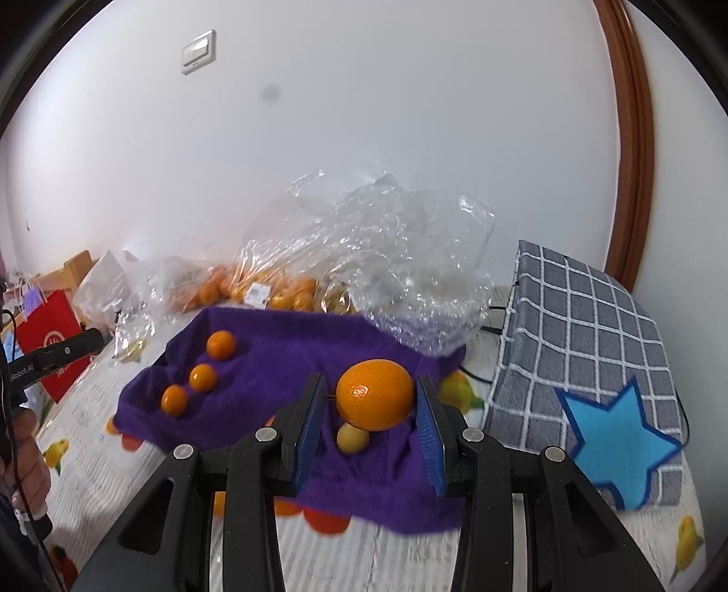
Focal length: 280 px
> I need to know if the spot at pixel x=189, y=450 is closer than 30mm to the camera. Answer yes or no.
no
> Depth to the spot at pixel x=310, y=213, please.
approx. 424mm
> How far is the spot at pixel x=507, y=282 from me, looking through this camera?
approx. 471mm
> For this image, determine the depth of the spot at pixel x=348, y=362.
approx. 316mm
> farther from camera: the spot at pixel x=595, y=387 or the spot at pixel x=245, y=237?
the spot at pixel x=245, y=237
> Compute the norm of the vector from the spot at pixel x=310, y=213 to the spot at pixel x=507, y=282.
approx. 366mm
